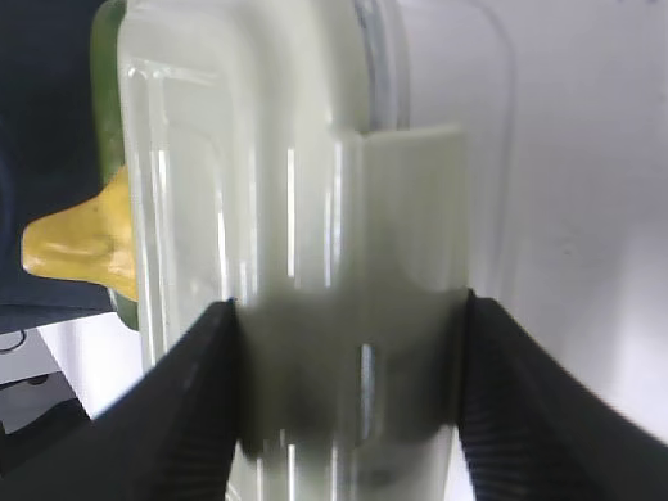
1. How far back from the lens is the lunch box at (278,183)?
10.1 cm.
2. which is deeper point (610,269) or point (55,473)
point (610,269)
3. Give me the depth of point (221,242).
Looks like 12.1 cm.
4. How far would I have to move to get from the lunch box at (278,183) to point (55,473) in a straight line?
Approximately 5.1 cm.
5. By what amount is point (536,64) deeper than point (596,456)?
7.1 cm, approximately.
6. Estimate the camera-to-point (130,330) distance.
Maybe 46.6 cm.
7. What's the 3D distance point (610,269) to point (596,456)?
Roughly 7.3 cm.
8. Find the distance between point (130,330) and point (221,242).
Approximately 37.2 cm.
